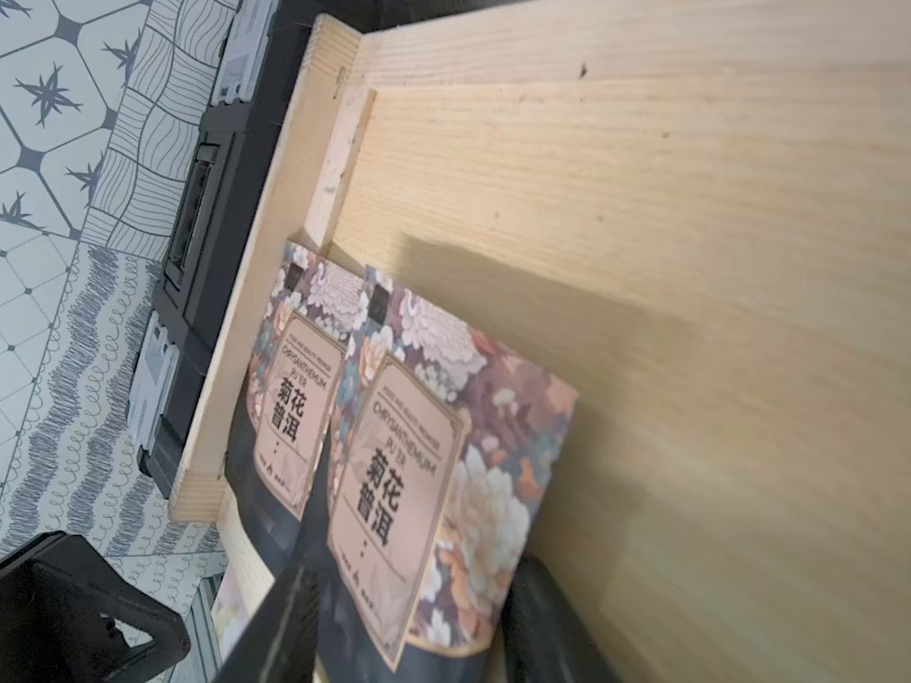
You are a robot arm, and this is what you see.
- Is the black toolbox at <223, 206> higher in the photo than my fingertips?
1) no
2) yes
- 2
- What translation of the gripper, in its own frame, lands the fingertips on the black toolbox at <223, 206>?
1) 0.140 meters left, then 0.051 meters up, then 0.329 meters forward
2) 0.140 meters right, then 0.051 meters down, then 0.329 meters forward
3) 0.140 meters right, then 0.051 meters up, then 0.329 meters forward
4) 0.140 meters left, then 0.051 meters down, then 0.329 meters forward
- 4
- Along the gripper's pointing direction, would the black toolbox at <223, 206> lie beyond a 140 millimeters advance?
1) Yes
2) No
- 1
